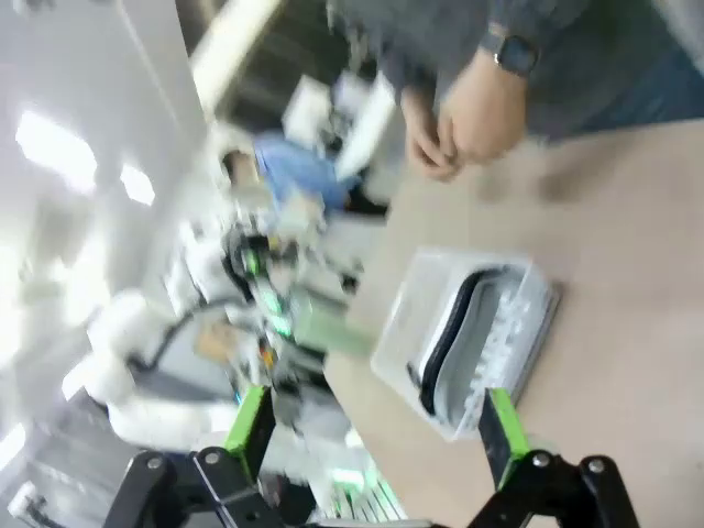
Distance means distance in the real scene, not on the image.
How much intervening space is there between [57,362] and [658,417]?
4.66 metres

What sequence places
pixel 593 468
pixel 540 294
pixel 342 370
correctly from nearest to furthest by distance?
pixel 593 468 → pixel 540 294 → pixel 342 370

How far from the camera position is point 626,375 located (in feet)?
1.00

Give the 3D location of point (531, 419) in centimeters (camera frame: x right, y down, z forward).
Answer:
(20.9, 16.0, 39.6)

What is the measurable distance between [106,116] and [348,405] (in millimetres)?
3236

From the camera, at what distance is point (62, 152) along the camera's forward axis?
239.5 centimetres

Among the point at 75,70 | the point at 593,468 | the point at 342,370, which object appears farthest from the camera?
the point at 75,70

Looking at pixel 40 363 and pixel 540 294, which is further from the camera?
pixel 40 363

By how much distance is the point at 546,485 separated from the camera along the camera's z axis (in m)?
0.08

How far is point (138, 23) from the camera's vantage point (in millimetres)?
2535

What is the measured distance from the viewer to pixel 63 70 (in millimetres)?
1953

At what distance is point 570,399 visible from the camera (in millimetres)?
357

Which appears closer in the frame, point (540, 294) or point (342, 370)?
point (540, 294)

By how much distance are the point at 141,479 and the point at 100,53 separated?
10.789 ft

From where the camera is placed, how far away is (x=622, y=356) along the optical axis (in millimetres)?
319

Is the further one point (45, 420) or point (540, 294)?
point (45, 420)

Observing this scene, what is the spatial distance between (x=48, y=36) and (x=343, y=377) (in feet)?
8.29

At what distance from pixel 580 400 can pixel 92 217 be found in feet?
13.42

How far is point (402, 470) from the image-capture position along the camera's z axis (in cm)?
59.8

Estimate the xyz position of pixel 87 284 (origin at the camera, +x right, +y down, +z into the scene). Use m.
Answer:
(-2.759, 0.090, 3.704)

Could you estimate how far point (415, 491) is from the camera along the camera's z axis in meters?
0.54

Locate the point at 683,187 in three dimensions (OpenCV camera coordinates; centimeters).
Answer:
(34.0, -8.9, 29.3)

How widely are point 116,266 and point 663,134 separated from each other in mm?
5093
